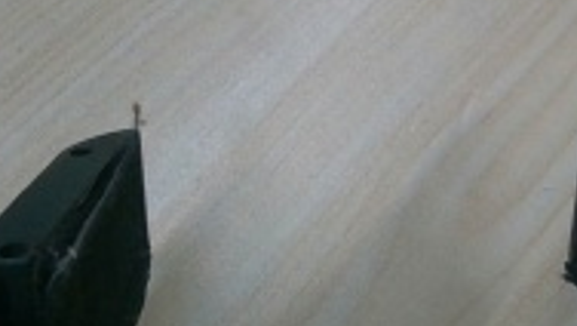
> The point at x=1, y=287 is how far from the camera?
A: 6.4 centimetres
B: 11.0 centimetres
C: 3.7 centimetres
A
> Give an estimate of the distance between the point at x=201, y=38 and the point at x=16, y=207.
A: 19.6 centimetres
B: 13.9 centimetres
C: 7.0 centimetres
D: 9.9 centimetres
C
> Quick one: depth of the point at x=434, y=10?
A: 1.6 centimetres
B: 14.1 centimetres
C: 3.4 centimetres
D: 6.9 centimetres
B
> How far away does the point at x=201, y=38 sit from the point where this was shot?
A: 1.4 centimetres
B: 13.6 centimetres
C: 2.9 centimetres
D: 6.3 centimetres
B
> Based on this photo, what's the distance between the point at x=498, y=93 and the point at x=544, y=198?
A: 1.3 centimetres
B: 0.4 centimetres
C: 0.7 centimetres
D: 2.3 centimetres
D
